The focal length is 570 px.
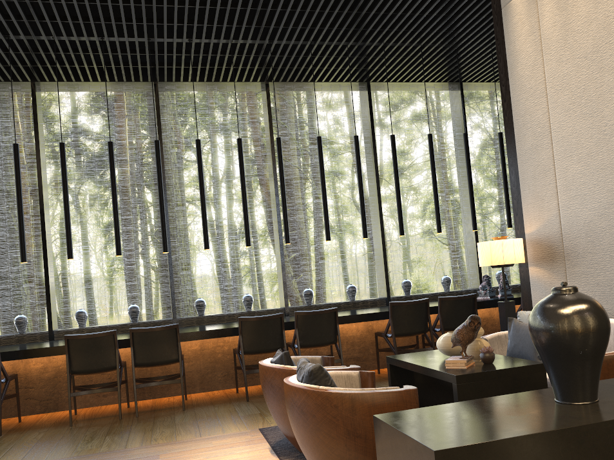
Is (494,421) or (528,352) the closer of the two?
(494,421)

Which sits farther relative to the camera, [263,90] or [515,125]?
[263,90]

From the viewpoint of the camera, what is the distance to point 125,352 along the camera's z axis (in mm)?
6082

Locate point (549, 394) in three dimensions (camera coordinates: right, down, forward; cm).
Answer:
(107, 72, 247)

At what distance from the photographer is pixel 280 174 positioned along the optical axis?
673 centimetres

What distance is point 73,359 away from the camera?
5.27 meters

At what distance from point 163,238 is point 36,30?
2.72 m

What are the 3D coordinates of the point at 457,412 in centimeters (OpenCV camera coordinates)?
(62, 75, 230)

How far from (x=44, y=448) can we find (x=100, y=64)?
470 centimetres

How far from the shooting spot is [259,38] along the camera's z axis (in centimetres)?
663

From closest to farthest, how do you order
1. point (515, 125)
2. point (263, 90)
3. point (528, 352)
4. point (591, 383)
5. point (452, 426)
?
point (452, 426) < point (591, 383) < point (528, 352) < point (515, 125) < point (263, 90)

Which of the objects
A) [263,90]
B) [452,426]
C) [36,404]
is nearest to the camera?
[452,426]

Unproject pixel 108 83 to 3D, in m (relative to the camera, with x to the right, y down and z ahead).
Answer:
(-2.59, -1.91, 7.56)

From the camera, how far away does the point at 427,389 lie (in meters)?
4.11

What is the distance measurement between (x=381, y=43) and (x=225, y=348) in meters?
4.11

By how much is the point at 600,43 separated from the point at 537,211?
1.38 metres

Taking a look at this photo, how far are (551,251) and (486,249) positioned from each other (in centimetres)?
51

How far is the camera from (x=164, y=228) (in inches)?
250

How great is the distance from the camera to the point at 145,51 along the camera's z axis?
6935mm

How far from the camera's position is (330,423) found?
266 cm

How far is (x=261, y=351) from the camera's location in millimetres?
5714

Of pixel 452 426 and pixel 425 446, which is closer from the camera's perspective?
pixel 425 446

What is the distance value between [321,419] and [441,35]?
5740 mm
